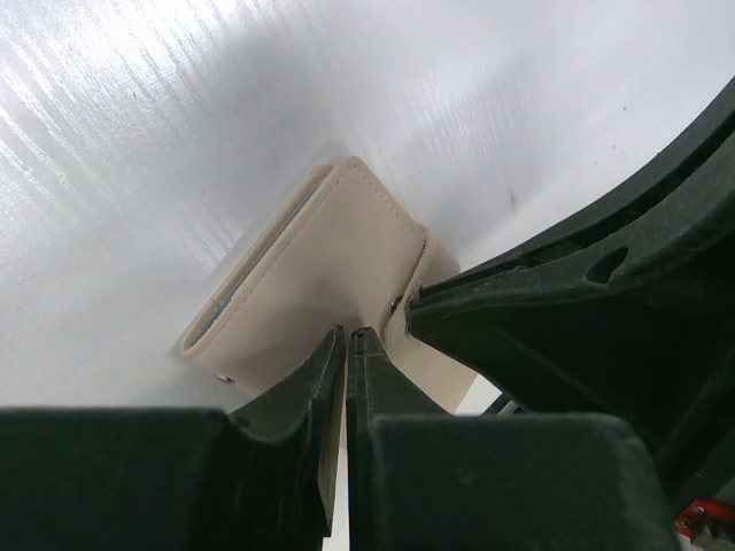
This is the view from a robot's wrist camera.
**What's the camera depth reading for pixel column 242, row 302?**
around 12.9 cm

**What's the camera depth reading for pixel column 311, row 145?**
around 14.4 cm

**What's the camera depth reading for pixel column 505, row 351?**
around 12.8 cm

**What's the camera depth reading for pixel column 152, row 195?**
around 12.2 cm

**What's the camera depth reading for pixel column 504, row 247?**
around 20.3 cm

**What's the camera depth reading for pixel column 517, row 54?**
around 18.4 cm

